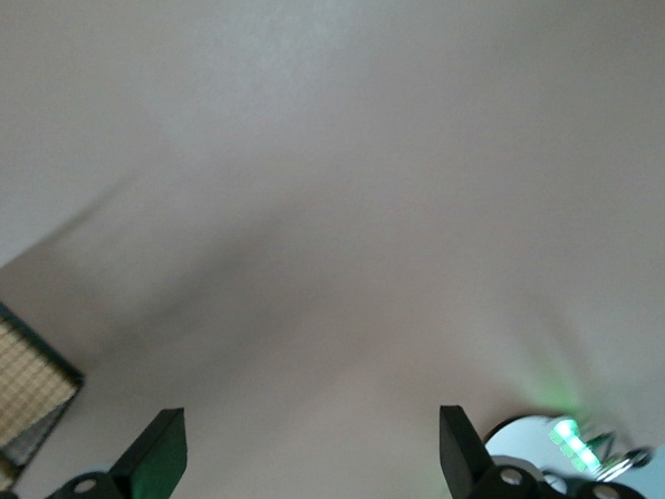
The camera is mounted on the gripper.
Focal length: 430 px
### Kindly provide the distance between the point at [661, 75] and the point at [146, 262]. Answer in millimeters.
around 668 mm

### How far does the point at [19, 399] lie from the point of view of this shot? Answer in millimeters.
around 439 mm

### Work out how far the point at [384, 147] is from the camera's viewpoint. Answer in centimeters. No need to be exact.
around 50 cm

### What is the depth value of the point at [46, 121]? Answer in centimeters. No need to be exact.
around 44 cm

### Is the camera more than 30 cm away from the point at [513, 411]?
yes

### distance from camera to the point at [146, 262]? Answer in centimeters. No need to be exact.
around 50 cm

